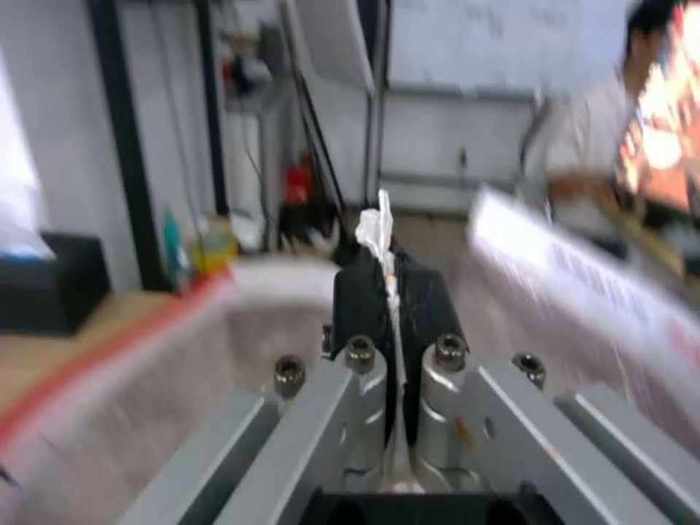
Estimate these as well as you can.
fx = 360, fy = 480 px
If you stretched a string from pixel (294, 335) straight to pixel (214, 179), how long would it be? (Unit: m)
1.18m.
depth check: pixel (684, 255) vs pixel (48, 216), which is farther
Pixel (684, 255).
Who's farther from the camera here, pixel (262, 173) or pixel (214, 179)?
Pixel (262, 173).
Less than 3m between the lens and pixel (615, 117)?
Yes.
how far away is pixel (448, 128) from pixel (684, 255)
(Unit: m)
2.11m.
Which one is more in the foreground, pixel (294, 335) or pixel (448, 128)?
Pixel (294, 335).
